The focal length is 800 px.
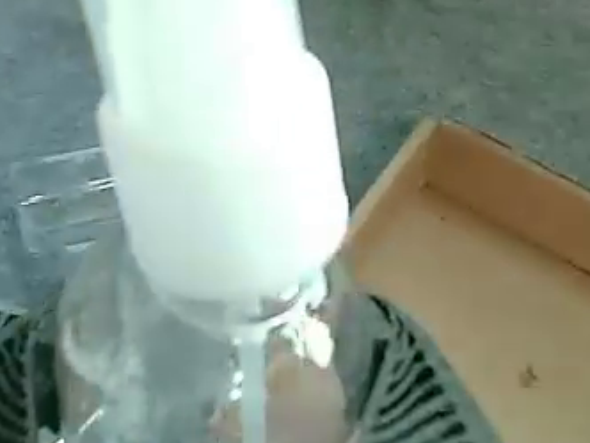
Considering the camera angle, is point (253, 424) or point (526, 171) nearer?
point (253, 424)

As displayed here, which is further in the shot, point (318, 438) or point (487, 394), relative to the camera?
point (487, 394)

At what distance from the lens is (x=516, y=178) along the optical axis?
1.062 ft

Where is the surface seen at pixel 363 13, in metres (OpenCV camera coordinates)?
(0.035, -0.107, 0.412)

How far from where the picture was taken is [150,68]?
0.08 m

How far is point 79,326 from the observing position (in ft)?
0.34

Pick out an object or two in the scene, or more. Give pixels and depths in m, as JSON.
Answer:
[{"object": "bottle", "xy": [153, 406], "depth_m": 0.102}]

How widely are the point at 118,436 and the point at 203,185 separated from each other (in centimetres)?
4.0

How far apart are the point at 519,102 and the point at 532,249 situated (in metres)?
0.08

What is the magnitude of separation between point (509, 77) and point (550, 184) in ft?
0.32

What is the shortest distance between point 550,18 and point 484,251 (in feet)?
0.50

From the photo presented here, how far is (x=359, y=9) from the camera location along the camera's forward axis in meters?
0.41

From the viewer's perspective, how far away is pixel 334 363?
0.11m

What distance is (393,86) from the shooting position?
38.8 cm

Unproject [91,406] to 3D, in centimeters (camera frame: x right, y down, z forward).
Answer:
(-2.6, 2.4, 10.3)

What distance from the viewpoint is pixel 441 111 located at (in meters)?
0.38

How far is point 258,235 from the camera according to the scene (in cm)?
8.8

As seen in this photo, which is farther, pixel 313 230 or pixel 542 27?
pixel 542 27
